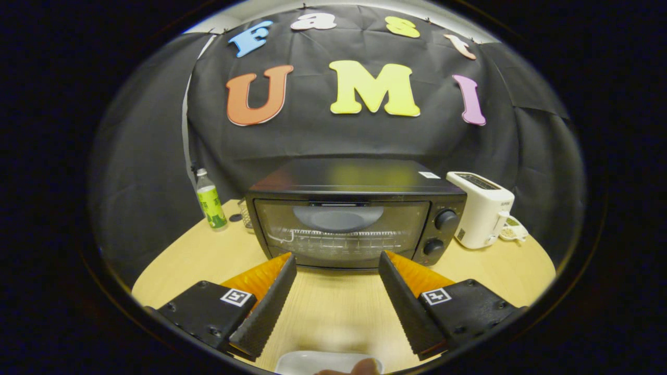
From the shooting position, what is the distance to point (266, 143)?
21.94 inches

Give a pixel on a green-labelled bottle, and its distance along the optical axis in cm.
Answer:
(210, 201), 36.0 cm

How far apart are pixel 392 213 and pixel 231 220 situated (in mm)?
480

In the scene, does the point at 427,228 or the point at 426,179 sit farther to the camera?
the point at 426,179

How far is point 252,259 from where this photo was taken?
1.039 ft

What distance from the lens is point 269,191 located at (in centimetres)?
21.5

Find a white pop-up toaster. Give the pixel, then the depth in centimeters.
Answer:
(482, 208), 25.6 centimeters

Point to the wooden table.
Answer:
[338,307]

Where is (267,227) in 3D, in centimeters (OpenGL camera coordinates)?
(-10.8, -5.7, -24.1)

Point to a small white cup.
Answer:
(513,229)

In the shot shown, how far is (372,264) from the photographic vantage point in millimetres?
263

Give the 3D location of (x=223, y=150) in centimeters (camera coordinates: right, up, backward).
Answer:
(-46.8, 20.5, -56.0)

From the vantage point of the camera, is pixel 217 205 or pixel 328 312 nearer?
pixel 328 312

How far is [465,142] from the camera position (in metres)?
0.546

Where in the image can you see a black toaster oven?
(354, 214)

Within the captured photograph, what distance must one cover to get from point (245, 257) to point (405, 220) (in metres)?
0.340

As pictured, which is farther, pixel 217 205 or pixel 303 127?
pixel 303 127

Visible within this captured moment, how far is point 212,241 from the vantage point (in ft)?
1.164

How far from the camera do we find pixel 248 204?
0.227 m

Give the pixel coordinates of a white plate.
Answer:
(312,362)

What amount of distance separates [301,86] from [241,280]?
679mm

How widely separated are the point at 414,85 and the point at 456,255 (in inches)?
27.43

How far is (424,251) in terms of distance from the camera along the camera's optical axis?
0.787ft
